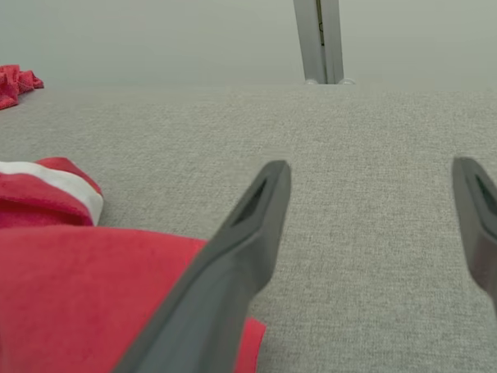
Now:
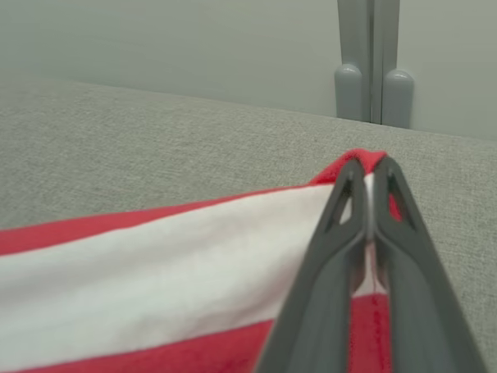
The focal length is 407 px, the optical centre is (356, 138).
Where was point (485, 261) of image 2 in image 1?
[406, 101]
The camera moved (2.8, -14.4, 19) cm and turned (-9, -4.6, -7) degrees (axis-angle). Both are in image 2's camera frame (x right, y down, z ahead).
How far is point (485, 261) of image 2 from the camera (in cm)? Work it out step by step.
Match in image 1: (406, 101)
Lens distortion: small
With the camera's turn undone = (406, 101) rotated by (9, 4.6, 7) degrees = (450, 43)
Parallax in y = 43 - 261 = -218 px
Pixels from centre = 43 - 138 = -95 px
Depth = (focal length × move down - pixels from centre × move ahead) / parallax = (407 × (-14.4) - (-95) × 19) / (-218) = (-5860.8 - (-1805)) / (-218) = -4055.8 / (-218) = 18.6 cm
